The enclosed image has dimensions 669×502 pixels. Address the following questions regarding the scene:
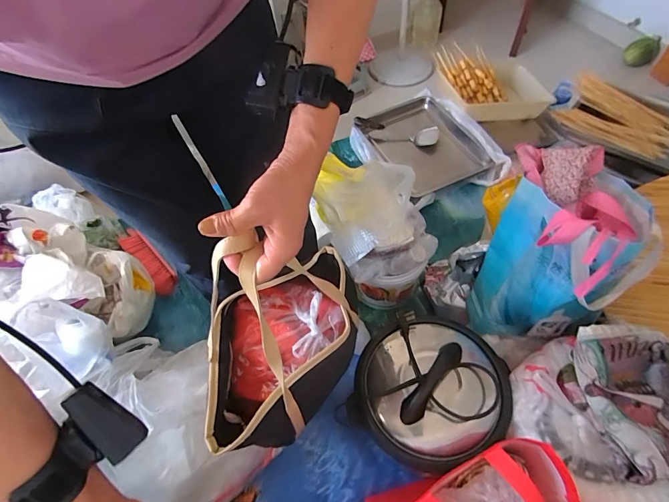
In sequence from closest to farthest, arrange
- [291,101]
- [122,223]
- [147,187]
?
[291,101], [147,187], [122,223]

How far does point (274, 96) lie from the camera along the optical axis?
0.355m

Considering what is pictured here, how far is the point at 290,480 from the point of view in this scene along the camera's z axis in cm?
79.5

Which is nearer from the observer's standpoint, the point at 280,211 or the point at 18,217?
the point at 280,211

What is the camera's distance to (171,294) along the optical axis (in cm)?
107.6

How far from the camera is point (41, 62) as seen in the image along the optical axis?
36.0cm

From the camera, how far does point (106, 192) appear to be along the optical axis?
1.614 ft

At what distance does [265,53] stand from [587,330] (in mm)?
635

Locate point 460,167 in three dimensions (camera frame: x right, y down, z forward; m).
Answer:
(0.444, -0.293, 1.308)

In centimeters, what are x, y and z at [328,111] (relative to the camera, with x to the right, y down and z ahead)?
(-0.5, -13.0, 34.6)

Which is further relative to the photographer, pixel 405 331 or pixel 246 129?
pixel 405 331

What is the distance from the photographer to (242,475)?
2.529 feet

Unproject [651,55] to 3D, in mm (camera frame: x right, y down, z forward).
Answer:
(1788, -1102, 2093)

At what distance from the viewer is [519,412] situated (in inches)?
25.40

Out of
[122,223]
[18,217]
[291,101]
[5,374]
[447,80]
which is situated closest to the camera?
[5,374]

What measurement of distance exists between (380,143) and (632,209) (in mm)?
896

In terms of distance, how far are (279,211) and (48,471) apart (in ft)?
0.845

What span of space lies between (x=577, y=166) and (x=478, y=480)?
1.752 feet

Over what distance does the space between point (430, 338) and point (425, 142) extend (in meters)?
0.852

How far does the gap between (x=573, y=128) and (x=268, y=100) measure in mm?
993

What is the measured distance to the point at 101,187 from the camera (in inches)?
19.03

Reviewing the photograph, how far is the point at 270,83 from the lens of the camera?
1.166ft
